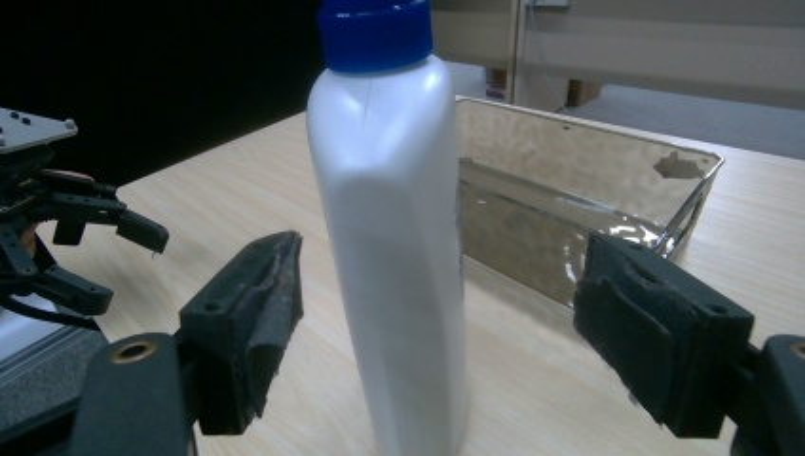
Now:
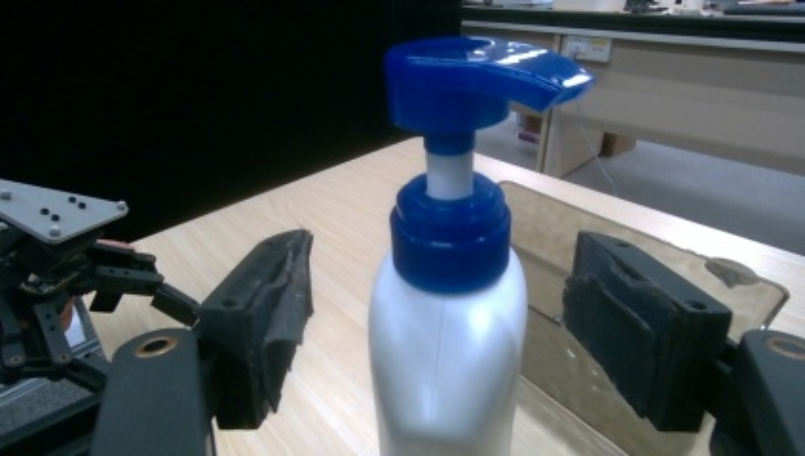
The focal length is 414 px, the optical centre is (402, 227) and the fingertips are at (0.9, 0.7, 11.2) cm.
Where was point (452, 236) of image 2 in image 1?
[370, 4]
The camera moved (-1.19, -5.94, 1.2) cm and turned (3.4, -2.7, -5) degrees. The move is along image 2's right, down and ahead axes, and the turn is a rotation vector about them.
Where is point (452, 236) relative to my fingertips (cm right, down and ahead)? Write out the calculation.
Match in image 1: (370, 4)
Lens distortion: small
Without the rotation = (370, 4) rotated by (-3.4, 2.7, 5) degrees = (408, 34)
Disparity in y = 34 - 236 = -202 px
Pixels from centre = 34 - 227 = -193 px
Depth = (focal length * move down - pixels from centre * move ahead) / disparity = (414 * (-5.94) - (-193) * 1.2) / (-202) = (-2459.16 - (-231.6)) / (-202) = -2227.56 / (-202) = 11.0 cm
Right of the camera = (x - centre x) * depth / focal length = (452 - 402) * 11.0 / 414 = 1.3 cm
Down from the camera = (y - centre y) * depth / focal length = (236 - 227) * 11.0 / 414 = 0.2 cm
Offset = (right, down, depth) - fingertips = (1.3, 0.2, 11.0) - (0.9, 0.7, 11.2) = (0.4, -0.5, -0.2) cm
Would the fingertips close on that exact spot? yes
